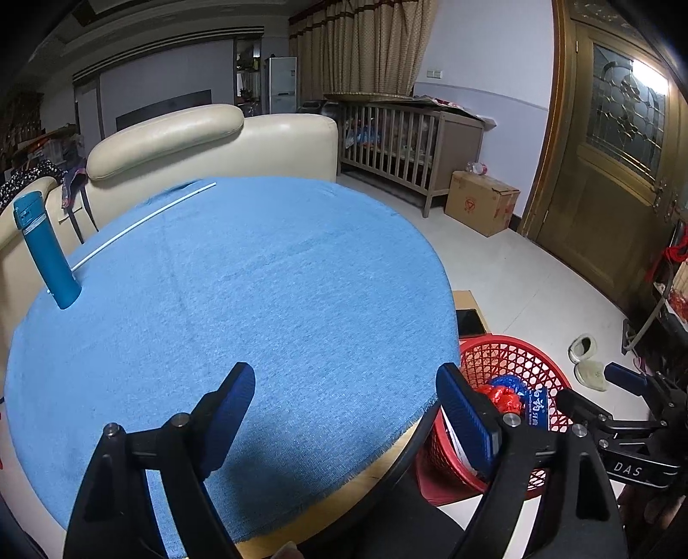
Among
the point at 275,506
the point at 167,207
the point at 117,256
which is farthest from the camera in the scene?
the point at 167,207

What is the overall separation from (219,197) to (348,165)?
94.12 inches

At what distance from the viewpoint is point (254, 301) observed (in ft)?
1.019

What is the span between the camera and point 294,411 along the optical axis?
0.690ft

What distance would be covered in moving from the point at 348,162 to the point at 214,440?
275.3 cm

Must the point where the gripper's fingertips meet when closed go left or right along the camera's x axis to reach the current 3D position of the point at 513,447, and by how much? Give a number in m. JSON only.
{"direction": "right", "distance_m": 0.048}

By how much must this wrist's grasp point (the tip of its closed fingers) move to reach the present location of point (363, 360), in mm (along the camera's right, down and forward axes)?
(21, 30, 124)

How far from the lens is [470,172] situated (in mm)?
1823

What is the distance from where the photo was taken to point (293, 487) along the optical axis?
15.9cm

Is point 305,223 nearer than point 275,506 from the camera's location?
No

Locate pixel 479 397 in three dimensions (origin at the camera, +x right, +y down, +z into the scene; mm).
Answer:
(48, 36, 79)

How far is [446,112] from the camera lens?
1.455m

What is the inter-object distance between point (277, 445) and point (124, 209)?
32.16 inches

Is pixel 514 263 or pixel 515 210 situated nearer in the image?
pixel 514 263

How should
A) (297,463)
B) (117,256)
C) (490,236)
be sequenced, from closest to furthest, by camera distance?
(297,463)
(117,256)
(490,236)

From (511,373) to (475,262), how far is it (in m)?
1.324

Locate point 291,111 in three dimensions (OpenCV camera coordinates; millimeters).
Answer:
(-905, -3201, 3727)

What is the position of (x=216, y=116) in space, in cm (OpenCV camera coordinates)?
(-37.3, -52.6, 58.2)

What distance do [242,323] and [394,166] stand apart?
212.2 cm

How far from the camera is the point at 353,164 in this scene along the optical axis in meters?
2.387

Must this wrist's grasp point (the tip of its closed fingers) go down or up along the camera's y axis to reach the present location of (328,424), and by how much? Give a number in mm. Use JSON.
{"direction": "down", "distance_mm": 74}

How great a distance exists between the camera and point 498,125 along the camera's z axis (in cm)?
158.6

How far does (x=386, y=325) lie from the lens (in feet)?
0.949

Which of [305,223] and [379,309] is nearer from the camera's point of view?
[379,309]

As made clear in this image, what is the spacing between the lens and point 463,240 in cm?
171.0

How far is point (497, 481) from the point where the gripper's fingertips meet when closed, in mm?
95

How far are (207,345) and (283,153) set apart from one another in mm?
740
